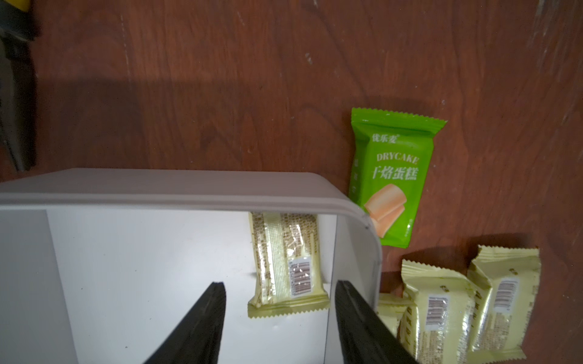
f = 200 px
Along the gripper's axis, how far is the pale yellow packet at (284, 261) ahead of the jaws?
0.031 m

